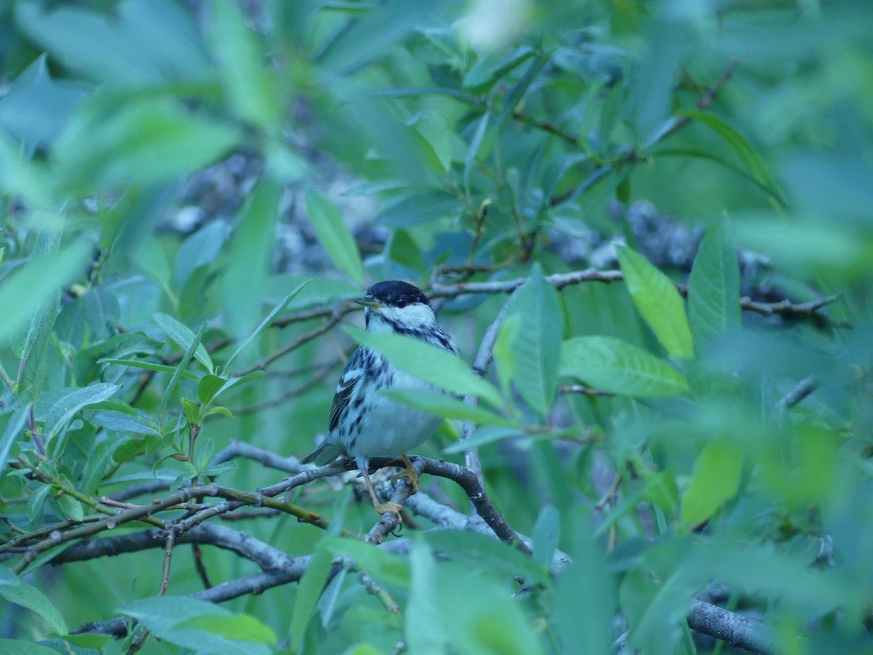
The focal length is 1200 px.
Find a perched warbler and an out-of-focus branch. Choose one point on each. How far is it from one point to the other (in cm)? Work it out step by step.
Perched warbler: at (375, 375), depth ≈ 50.0 cm
Out-of-focus branch: at (472, 399), depth ≈ 44.2 cm
Difference in the image plane ≈ 3.9 cm
Depth difference = 50.0 - 44.2 = 5.8 cm
Distance = √(difference in the image plane² + depth difference²) = √(3.9² + 5.8²) = 7.0 cm
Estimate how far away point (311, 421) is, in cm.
62.6
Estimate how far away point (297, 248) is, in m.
0.642
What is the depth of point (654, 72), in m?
0.277
